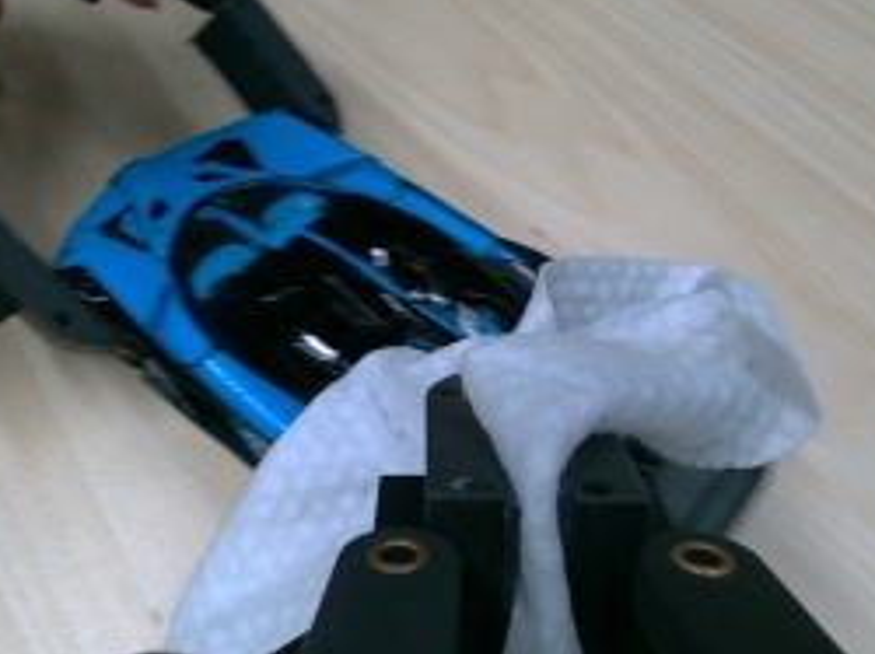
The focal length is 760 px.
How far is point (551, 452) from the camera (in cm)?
8.1
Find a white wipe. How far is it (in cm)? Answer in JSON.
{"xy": [645, 351], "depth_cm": 9.1}
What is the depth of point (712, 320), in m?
0.093
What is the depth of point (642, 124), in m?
0.204
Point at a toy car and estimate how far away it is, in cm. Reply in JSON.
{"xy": [278, 264], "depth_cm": 15.1}
